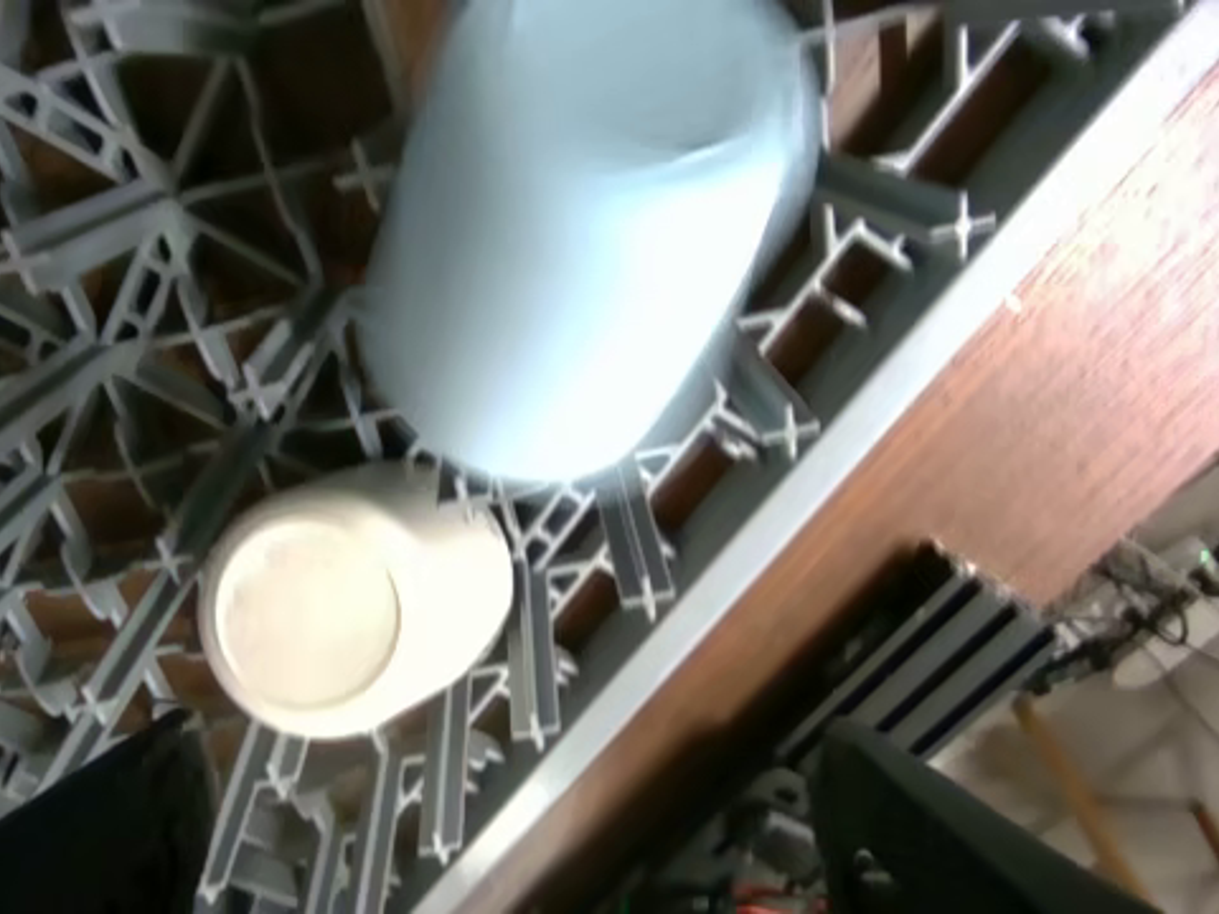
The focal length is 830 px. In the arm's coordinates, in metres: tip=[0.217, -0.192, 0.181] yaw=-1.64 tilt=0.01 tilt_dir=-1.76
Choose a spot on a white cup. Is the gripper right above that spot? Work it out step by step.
White cup: pixel (356, 610)
Going straight down, the gripper lands at: (497, 444)
Offset right in the picture ≈ -0.032 m
Offset up in the picture ≈ -0.041 m
Picture right, in the arm's axes = (cos(yaw), sin(yaw)) = (cos(-1.64), sin(-1.64)) = (-0.069, -0.998)
Picture up, in the arm's axes = (-sin(yaw), cos(yaw)) = (0.998, -0.069)
Move = offset right · picture right + offset up · picture up = -0.032 · (-0.069, -0.998) + (-0.041) · (0.998, -0.069) = (-0.039, 0.035) m
Target = tip + move = (0.217, -0.192) + (-0.039, 0.035) = (0.178, -0.157) m
Distance to move = √((-0.039)² + 0.035²) = 0.052 m
Lined up (within 0.02 m)? 0.052 ≥ 0.02, so no
